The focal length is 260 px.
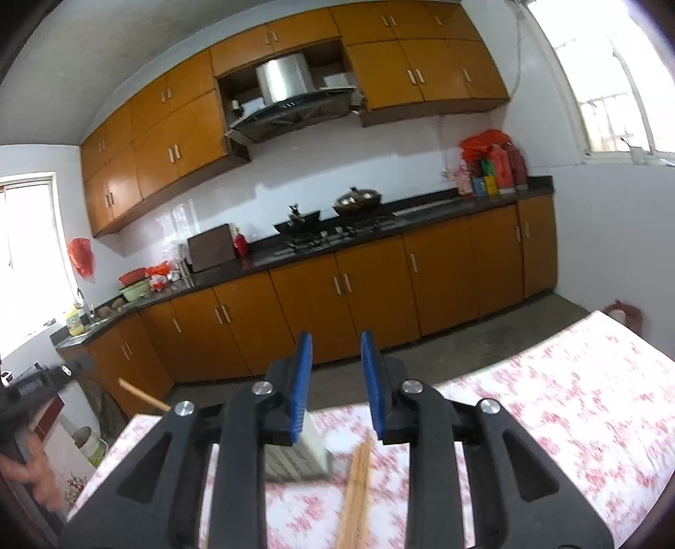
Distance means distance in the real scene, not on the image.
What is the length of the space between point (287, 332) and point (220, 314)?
1.437ft

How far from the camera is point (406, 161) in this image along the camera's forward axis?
5.801 feet

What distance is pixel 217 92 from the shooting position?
50.99 inches

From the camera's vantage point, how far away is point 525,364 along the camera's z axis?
0.372 meters

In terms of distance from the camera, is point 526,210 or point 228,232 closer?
point 526,210

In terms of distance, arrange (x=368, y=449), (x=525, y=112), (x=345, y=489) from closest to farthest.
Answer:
(x=345, y=489) < (x=368, y=449) < (x=525, y=112)

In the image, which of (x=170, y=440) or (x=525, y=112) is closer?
(x=170, y=440)

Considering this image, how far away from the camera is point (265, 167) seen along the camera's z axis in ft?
5.906

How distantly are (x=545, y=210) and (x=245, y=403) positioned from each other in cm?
192.7

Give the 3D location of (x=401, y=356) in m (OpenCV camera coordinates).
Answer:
(0.402, 0.495, 1.508)

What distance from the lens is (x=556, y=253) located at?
1354 millimetres

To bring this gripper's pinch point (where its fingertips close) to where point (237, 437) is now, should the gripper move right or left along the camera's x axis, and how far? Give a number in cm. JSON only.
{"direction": "left", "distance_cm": 2.8}

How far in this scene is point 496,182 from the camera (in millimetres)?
1522

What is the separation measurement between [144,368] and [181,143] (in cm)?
160.6

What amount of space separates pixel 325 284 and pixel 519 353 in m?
1.179

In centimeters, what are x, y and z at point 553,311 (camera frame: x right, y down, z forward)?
(149.1, 24.3, 130.2)

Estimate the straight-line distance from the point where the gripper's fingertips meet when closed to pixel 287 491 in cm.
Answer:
32.1

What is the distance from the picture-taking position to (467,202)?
5.007 feet

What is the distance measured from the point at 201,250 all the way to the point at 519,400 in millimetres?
2156

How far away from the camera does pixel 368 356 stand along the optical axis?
0.329 ft

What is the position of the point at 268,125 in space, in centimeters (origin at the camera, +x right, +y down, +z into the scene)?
(-44.1, -98.0, 145.2)

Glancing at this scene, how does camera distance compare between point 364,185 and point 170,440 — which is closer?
point 170,440

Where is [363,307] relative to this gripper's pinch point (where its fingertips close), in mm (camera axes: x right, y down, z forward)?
(153, 144, 1343)

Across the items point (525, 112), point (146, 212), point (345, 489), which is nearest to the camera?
point (345, 489)

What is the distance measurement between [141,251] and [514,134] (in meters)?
3.408

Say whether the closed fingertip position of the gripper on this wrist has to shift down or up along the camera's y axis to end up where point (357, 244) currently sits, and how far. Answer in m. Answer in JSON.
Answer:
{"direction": "up", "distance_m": 0.204}

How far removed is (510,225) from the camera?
4.319 feet
